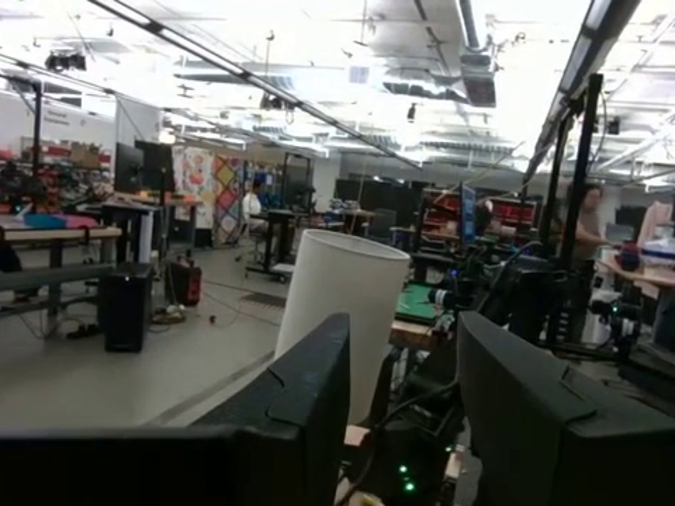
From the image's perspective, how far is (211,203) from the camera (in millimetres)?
6327

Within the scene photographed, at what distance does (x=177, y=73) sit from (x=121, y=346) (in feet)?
12.467

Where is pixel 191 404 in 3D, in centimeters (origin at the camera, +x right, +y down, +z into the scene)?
(-89.0, 93.0, 284.2)

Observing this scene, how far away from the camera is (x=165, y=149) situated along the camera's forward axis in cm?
491.6

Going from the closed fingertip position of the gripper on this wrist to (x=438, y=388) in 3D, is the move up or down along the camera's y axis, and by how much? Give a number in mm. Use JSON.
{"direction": "down", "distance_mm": 147}

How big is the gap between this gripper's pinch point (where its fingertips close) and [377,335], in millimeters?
518

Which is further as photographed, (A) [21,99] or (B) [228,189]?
(B) [228,189]

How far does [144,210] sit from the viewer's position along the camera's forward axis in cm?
425.4

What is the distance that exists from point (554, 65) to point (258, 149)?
3.816 metres

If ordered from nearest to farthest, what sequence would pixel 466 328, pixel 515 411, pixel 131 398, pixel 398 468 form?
pixel 515 411
pixel 466 328
pixel 398 468
pixel 131 398

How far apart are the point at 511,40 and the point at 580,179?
336.7cm

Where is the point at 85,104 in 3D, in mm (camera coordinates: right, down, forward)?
(-3021, -1782, 5634)

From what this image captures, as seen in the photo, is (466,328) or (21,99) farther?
(21,99)

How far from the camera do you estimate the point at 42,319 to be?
12.283ft

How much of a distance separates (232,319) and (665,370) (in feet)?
11.832

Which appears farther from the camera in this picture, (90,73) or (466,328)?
(90,73)

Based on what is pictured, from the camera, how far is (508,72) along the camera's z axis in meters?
4.857

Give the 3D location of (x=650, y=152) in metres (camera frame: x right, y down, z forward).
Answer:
(3.754, -1.208, 5.200)

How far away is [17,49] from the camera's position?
550.7 centimetres

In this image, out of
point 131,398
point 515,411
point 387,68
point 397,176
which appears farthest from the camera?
point 397,176

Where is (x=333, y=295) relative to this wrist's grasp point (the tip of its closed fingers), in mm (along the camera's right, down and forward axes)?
(-21, 35, 475)

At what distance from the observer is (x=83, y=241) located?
362.6 centimetres

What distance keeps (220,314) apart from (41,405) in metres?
2.152

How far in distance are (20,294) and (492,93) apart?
195.11 inches

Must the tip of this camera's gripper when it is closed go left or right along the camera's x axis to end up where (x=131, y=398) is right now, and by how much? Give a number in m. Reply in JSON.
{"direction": "left", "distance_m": 1.265}

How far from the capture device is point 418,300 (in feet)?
7.211

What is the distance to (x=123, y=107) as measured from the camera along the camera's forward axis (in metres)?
5.811
